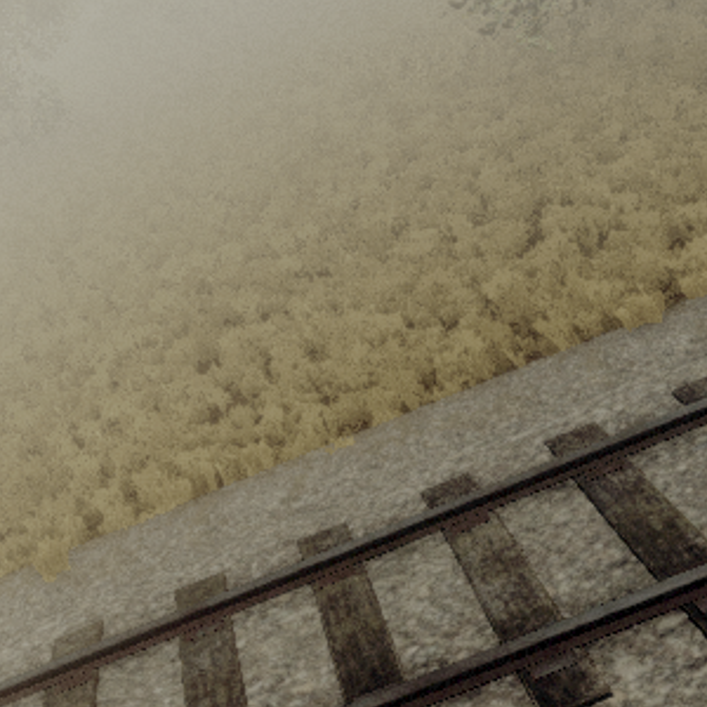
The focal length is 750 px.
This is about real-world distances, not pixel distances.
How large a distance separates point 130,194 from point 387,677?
17184mm

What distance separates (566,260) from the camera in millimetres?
11610

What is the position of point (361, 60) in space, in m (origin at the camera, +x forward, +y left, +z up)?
(24.44, -0.22, 9.85)

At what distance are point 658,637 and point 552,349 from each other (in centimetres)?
452

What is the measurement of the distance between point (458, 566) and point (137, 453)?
5527 millimetres

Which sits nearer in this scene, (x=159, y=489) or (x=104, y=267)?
(x=159, y=489)

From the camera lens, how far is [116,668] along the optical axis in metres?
7.64

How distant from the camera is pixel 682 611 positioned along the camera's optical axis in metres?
6.77

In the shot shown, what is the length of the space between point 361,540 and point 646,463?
111 inches

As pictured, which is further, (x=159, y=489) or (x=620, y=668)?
(x=159, y=489)

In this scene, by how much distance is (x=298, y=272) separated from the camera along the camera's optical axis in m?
14.0

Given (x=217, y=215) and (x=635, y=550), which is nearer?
(x=635, y=550)

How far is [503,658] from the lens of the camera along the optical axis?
657cm

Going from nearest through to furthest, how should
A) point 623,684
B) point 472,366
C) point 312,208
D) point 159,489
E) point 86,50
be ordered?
1. point 623,684
2. point 159,489
3. point 472,366
4. point 312,208
5. point 86,50

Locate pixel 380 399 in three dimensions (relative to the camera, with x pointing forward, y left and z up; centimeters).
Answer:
(997, -27, -52)

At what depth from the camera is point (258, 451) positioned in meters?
10.0

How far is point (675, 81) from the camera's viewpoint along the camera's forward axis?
619 inches

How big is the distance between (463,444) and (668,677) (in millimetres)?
3144

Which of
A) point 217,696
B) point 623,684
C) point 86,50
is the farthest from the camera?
point 86,50

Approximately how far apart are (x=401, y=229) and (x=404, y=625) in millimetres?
8894

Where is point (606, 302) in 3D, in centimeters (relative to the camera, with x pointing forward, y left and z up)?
(1050, -319, 75)
